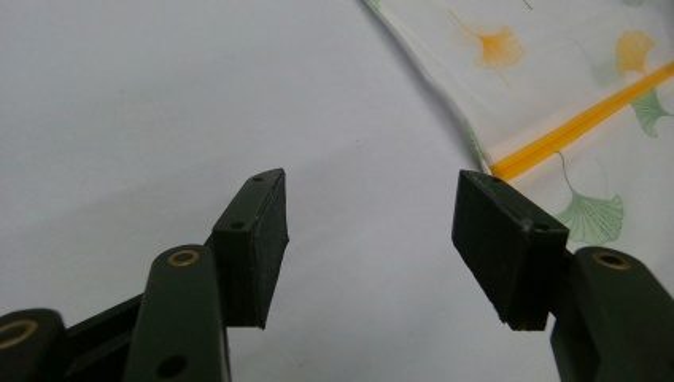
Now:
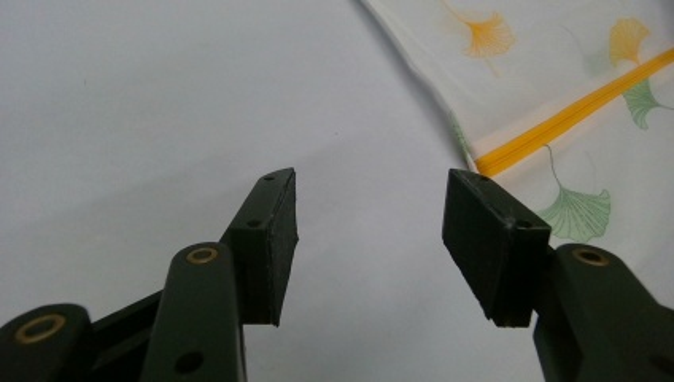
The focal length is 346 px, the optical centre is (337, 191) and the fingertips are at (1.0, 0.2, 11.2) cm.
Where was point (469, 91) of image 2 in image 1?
[483, 100]
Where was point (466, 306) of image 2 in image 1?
[477, 309]
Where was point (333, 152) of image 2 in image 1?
[345, 157]
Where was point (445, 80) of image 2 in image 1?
[459, 90]
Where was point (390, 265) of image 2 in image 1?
[400, 267]
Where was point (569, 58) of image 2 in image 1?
[578, 68]
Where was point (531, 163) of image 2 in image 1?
[544, 169]
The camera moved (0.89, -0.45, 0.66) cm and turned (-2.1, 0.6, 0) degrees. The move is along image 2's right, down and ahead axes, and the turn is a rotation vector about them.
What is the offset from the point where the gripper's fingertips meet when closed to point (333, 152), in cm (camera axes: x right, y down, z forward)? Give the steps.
In image 1: (345, 157)
Lens distortion: small
Without the rotation = (345, 157) rotated by (2.1, -0.6, 0) degrees = (341, 144)
Disparity in x = 341 − 333 = 8 px, too small to triangulate
Depth by eye ≈ 17.6 cm
Right of the camera = (x − centre x) × depth ÷ focal length = (333 − 337) × 17.6 ÷ 346 = -0.2 cm
Down from the camera = (y − centre y) × depth ÷ focal length = (152 − 191) × 17.6 ÷ 346 = -2.0 cm
Offset = (right, down, depth) − fingertips = (-0.2, -2.0, 17.6) − (1.0, 0.2, 11.2) = (-1.2, -2.2, 6.4) cm
Is that point where the fingertips would close? no
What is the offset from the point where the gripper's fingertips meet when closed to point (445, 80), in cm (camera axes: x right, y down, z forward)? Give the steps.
In image 1: (459, 90)
Lens distortion: small
Without the rotation = (459, 90) rotated by (2.1, -0.6, 0) degrees = (456, 76)
Disparity in x = 456 − 445 = 11 px
Pixels from centre = 456 − 337 = 119 px
Depth = (focal length × move right − pixels from centre × move ahead) ÷ disparity = (346 × 0.89 − 119 × 0.66) ÷ 11 = (307.94 − 78.54) ÷ 11 = 229.4 ÷ 11 = 20.9 cm
Right of the camera = (x − centre x) × depth ÷ focal length = (445 − 337) × 20.9 ÷ 346 = 6.5 cm
Down from the camera = (y − centre y) × depth ÷ focal length = (80 − 191) × 20.9 ÷ 346 = -6.7 cm
Offset = (right, down, depth) − fingertips = (6.5, -6.7, 20.9) − (1.0, 0.2, 11.2) = (5.5, -6.9, 9.7) cm
Is that point where the fingertips would close? no
